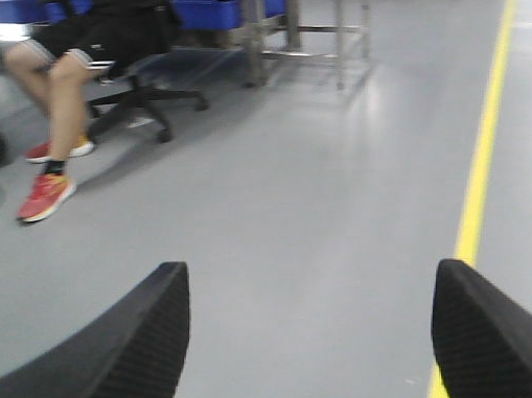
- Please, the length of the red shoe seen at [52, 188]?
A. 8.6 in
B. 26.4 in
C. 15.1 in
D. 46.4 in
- A
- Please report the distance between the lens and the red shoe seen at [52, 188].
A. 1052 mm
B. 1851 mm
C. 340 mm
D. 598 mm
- B
